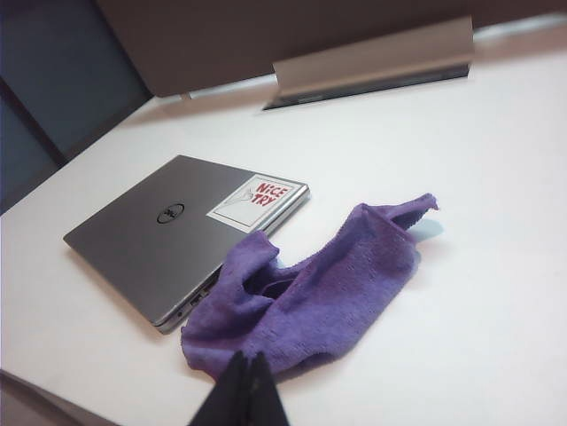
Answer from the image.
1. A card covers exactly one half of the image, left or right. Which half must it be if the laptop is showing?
right
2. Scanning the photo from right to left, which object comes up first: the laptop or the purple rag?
the purple rag
